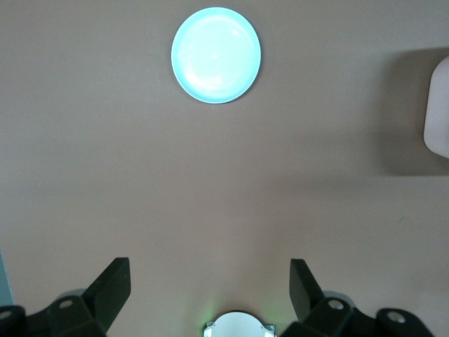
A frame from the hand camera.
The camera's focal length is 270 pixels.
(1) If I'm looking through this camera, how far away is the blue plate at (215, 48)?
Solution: Looks like 56.2 centimetres.
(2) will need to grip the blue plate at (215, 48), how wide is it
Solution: About 18.5 centimetres across.
